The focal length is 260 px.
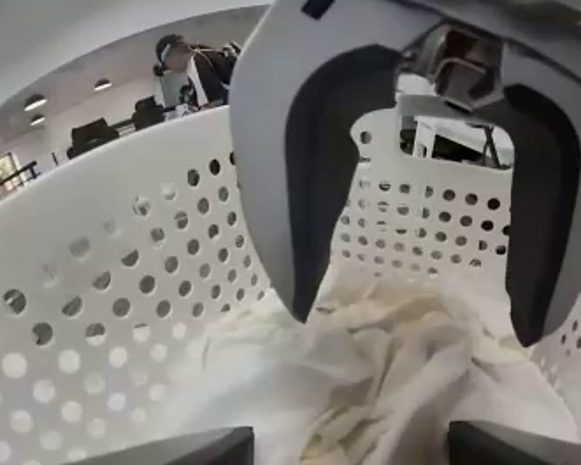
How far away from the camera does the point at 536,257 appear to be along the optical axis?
0.08 m

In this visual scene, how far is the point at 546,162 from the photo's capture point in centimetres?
7.2

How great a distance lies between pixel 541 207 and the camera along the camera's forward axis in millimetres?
76

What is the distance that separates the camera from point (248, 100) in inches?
3.60

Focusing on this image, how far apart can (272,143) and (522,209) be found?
0.339ft

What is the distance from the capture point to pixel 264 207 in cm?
10.5

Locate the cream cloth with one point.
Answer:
(364, 383)

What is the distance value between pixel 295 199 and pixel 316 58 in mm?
47

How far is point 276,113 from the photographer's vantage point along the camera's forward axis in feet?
0.29

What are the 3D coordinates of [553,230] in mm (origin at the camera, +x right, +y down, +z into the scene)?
(93, -6, 68)

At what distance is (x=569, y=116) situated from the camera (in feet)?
0.19

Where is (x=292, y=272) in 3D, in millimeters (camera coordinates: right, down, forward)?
(1, 16, 106)

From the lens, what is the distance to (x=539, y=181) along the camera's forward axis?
3.06 inches
